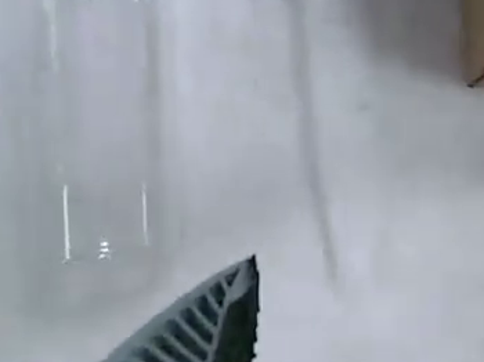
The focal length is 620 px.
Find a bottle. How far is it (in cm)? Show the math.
Position in the image: (90, 112)
Edges: (28, 80), (159, 80)
Span in the image = 159 − 28 = 131 px
Actual span ≈ 4.3 cm
Distance from the camera = focal length × actual span ÷ span in the image = 620 × 4.3 ÷ 131 = 20.4 cm
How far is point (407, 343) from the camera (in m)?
0.189
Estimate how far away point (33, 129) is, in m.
0.201
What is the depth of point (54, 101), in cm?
20.0
